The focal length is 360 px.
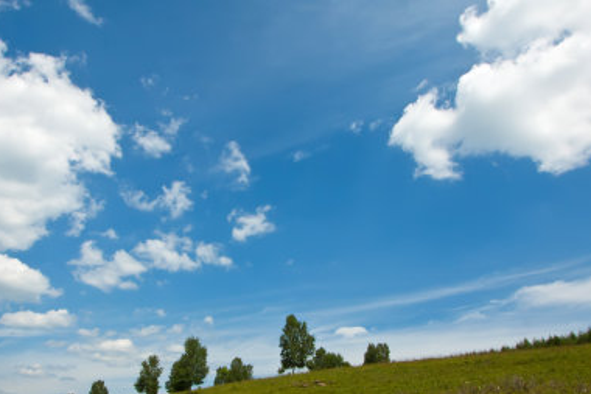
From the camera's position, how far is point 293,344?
64489 millimetres

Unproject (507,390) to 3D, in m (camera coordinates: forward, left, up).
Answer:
(17.21, -9.78, -9.34)

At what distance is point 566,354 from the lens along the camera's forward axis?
3356cm

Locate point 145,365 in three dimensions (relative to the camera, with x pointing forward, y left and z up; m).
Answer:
(64.73, 29.90, -33.78)

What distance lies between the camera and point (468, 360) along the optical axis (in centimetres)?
3823

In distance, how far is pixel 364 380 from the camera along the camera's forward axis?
33659mm

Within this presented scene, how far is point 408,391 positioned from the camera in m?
24.1

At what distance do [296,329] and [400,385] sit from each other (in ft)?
129

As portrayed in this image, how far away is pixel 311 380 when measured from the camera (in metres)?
37.6

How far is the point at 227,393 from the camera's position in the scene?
38.4 metres

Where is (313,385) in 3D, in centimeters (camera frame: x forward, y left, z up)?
(3454, -153, -1930)

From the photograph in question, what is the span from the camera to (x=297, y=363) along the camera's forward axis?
209 feet

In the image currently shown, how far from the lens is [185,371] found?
56030mm
